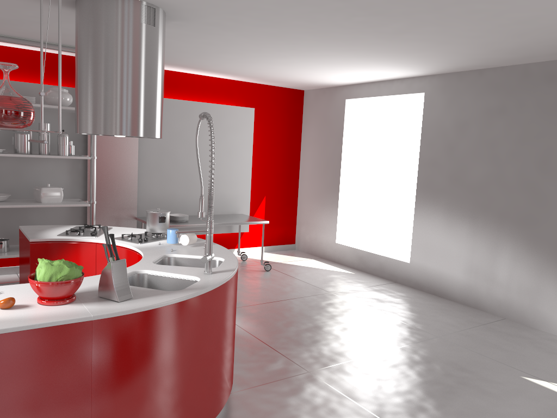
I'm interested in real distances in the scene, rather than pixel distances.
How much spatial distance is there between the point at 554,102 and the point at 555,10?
1.71 metres

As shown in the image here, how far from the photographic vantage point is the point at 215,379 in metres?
2.66

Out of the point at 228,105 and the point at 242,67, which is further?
the point at 228,105

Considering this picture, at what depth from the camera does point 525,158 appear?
482 cm

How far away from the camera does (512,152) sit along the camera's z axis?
493 centimetres

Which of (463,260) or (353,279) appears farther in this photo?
(353,279)

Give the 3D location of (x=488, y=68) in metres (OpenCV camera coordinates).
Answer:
(2.23, -1.50, 5.13)

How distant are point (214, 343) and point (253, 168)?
4.98m

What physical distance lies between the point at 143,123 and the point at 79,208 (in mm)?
2686

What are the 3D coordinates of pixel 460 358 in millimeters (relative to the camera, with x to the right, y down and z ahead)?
(1495, 1223, 3951)

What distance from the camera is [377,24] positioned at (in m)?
3.69

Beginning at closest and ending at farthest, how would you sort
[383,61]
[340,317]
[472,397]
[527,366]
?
1. [472,397]
2. [527,366]
3. [340,317]
4. [383,61]

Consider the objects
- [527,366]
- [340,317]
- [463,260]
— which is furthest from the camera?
[463,260]

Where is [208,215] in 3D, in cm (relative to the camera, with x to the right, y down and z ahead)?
(-40, 4, 273)

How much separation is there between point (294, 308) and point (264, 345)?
1.03 metres

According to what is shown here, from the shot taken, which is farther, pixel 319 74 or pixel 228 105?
pixel 228 105

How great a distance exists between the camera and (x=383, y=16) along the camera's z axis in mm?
3452

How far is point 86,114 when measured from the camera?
136 inches

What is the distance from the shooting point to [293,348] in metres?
3.96

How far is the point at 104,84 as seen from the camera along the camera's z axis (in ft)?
11.1

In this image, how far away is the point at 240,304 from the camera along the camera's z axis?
5024 mm

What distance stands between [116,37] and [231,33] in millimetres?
1169

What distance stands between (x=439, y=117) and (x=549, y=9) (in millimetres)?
2552
